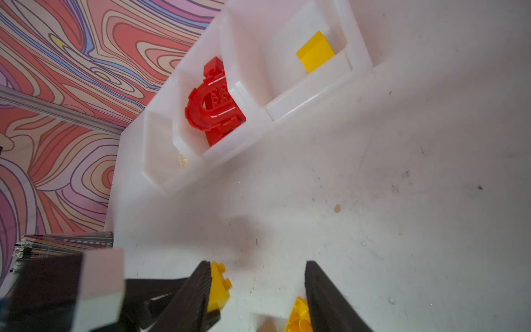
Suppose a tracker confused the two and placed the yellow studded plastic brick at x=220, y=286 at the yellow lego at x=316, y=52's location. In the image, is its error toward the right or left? Right.
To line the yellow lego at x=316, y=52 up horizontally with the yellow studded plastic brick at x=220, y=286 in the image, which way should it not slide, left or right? Right.
